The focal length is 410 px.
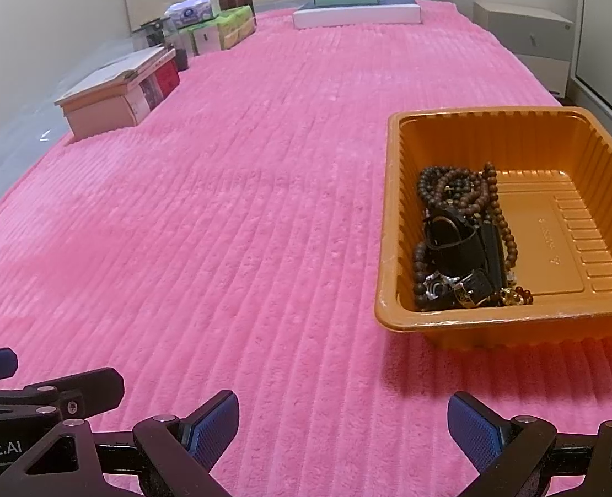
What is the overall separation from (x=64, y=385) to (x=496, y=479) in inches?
5.97

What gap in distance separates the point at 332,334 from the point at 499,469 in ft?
0.691

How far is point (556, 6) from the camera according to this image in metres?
1.530

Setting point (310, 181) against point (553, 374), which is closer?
point (553, 374)

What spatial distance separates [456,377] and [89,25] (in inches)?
78.09

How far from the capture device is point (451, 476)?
0.182m

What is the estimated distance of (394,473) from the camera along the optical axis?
0.623ft

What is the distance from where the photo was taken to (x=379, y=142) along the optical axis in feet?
1.542

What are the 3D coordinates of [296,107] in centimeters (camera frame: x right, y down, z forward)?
(-1.7, -21.3, 59.4)

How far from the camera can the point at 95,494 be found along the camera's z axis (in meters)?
0.054

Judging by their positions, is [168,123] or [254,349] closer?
[254,349]

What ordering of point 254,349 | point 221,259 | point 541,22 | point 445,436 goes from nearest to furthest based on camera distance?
point 445,436 → point 254,349 → point 221,259 → point 541,22

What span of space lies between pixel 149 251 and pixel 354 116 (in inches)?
12.60

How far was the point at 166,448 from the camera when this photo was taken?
0.247ft

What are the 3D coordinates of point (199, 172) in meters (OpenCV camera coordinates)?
(-0.129, -0.094, 0.483)

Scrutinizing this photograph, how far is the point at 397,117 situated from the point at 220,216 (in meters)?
0.200

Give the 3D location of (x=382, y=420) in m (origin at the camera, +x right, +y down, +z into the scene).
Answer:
(0.043, 0.097, 0.215)

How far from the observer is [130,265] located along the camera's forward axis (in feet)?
1.210

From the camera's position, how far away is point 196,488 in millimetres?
61

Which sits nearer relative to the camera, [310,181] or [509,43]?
[310,181]

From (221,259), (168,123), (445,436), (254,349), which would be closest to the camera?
(445,436)

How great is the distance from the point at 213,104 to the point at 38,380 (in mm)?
530

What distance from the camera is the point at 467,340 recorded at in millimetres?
235
